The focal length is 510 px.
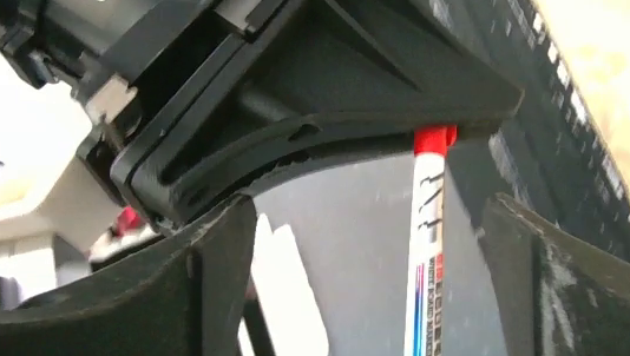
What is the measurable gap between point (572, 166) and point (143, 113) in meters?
0.250

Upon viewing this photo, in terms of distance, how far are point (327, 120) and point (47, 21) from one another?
0.273 feet

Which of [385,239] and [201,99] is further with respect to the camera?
[385,239]

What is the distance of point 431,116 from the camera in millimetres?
161

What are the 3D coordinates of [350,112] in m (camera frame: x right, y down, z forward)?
(0.011, -0.019, 0.150)

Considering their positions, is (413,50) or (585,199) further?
(585,199)

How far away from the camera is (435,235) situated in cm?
15.5

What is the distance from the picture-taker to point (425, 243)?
154 mm

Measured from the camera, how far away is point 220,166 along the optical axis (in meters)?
0.132

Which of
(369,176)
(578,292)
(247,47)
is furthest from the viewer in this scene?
(369,176)

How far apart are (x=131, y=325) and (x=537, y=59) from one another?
28.7 cm

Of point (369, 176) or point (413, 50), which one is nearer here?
point (413, 50)

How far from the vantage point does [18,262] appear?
0.441ft

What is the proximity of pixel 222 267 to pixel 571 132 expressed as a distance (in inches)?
9.64

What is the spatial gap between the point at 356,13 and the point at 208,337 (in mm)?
112

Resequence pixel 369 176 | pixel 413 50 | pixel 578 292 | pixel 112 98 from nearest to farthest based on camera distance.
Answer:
pixel 578 292 → pixel 112 98 → pixel 413 50 → pixel 369 176

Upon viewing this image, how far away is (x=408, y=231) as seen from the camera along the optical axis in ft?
1.361

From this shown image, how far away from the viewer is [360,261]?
1.565 feet

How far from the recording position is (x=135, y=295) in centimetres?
7.8

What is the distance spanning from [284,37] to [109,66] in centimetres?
4.9

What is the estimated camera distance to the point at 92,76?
0.119 meters

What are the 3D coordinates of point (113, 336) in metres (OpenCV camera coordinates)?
(-0.026, 0.021, 0.072)

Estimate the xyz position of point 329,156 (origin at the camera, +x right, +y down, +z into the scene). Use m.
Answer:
(0.005, -0.007, 0.170)
